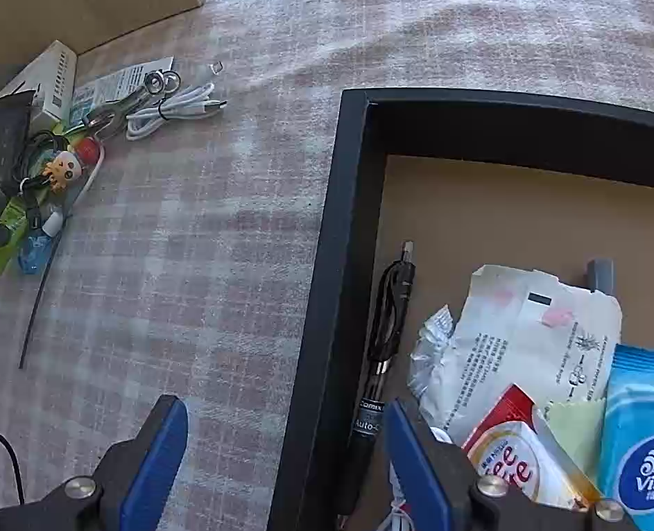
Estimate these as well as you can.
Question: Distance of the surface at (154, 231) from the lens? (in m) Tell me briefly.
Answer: The camera is 0.261m from the surface at (154, 231).

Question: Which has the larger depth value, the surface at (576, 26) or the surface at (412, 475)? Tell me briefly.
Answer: The surface at (576, 26).

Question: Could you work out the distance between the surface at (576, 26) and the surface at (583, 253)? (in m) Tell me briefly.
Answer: That's roughly 0.163m.

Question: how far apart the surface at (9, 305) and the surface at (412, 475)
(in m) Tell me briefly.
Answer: ~0.357m

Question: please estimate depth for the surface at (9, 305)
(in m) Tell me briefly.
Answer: I'd estimate 0.292m.

